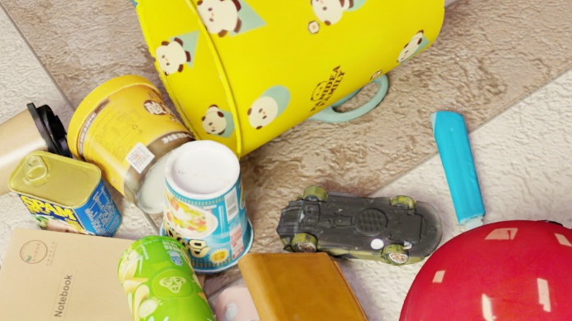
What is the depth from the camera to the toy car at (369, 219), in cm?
73.6
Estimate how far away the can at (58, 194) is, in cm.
81.5
